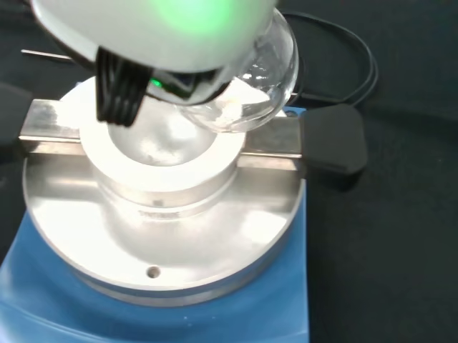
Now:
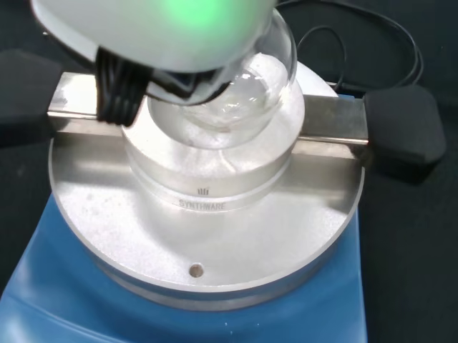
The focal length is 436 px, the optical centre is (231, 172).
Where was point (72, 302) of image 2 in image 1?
[47, 303]
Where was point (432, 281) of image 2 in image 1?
[379, 274]
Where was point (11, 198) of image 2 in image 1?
out of view
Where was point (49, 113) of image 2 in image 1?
[20, 137]
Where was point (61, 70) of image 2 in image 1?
[31, 98]
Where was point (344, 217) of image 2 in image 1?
[284, 221]
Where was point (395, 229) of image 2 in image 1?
[347, 227]
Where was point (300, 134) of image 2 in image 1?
[242, 150]
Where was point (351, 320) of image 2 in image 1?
[295, 310]
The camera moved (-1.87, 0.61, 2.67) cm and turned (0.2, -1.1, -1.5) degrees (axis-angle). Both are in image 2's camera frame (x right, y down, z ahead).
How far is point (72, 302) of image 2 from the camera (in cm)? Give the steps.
Same point in image 1: (47, 303)
Lens distortion: small
Without the rotation = (47, 303) rotated by (-0.2, 1.1, 1.5) degrees = (53, 299)
Disparity in x = 53 - 72 = -19 px
Pixels from centre = 53 - 231 = -178 px
Depth = (focal length * move right - pixels from centre * move ahead) / disparity = (436 * (-1.87) - (-178) * 2.67) / (-19) = (-815.32 - (-475.26)) / (-19) = -340.06 / (-19) = 17.9 cm
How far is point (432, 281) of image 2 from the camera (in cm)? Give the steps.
Same point in image 1: (379, 274)
Lens distortion: small
Without the rotation = (379, 274) rotated by (-0.2, 1.1, 1.5) degrees = (386, 280)
Disparity in x = 386 - 432 = -46 px
Pixels from centre = 386 - 231 = 155 px
Depth = (focal length * move right - pixels from centre * move ahead) / disparity = (436 * (-1.87) - 155 * 2.67) / (-46) = (-815.32 - 413.85) / (-46) = -1229.17 / (-46) = 26.7 cm
